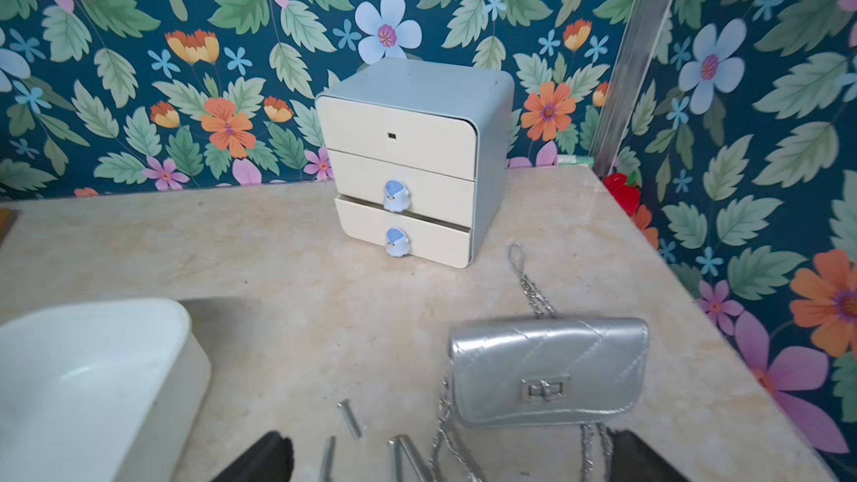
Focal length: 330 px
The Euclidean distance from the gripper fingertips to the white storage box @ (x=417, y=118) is 26.2 centimetres.
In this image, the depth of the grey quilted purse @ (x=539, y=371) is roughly 21.9 centimetres.
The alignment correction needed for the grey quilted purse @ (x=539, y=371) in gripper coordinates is 7.0 centimetres right and 6.9 centimetres down.
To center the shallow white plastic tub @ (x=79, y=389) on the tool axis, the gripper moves 31.6 centimetres left and 13.7 centimetres down.
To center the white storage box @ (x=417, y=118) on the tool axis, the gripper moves 1.5 centimetres left and 6.4 centimetres up.
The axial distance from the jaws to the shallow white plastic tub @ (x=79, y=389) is 15.1 centimetres.
